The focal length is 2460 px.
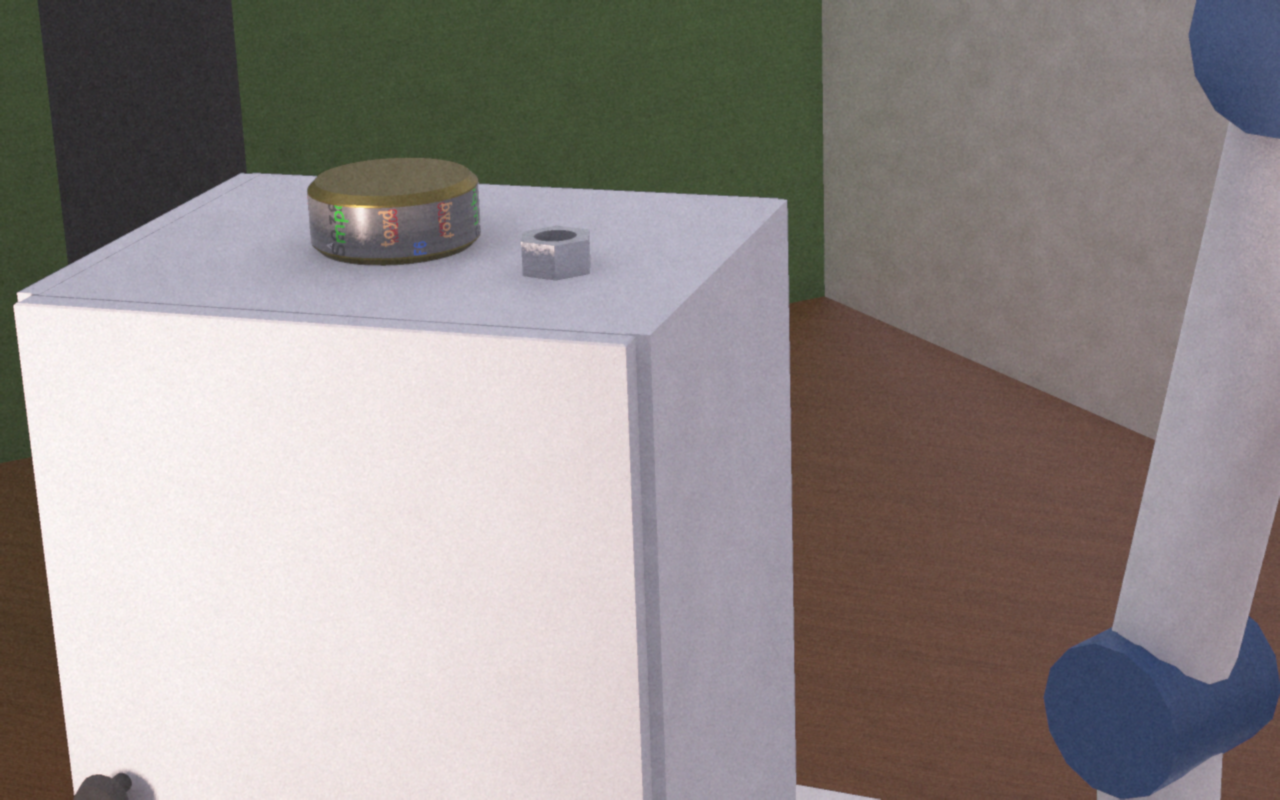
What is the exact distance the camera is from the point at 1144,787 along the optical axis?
1.400 metres

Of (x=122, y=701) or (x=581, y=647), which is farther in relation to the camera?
(x=122, y=701)

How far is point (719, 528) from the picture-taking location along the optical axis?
3.961 ft

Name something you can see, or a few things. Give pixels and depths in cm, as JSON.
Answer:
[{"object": "can", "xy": [394, 211], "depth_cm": 118.4}]

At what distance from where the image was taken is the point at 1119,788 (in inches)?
55.67

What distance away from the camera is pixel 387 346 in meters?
1.103

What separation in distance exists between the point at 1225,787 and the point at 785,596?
221.9 cm

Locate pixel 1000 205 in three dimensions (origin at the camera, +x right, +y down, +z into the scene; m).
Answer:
(0.731, -0.394, 4.981)

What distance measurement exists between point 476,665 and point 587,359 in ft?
0.546

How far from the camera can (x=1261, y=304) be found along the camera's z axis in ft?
4.209

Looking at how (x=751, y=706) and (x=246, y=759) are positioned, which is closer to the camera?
(x=246, y=759)

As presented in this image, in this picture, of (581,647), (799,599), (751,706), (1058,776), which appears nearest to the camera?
(581,647)

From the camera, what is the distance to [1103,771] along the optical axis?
4.659 ft

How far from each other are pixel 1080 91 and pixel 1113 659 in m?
3.423

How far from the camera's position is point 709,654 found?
3.958 feet

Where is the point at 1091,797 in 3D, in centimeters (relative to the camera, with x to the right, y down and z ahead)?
(62.2, 54.7, 338.3)

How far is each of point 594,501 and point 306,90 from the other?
3898mm

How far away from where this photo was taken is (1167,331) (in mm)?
4595
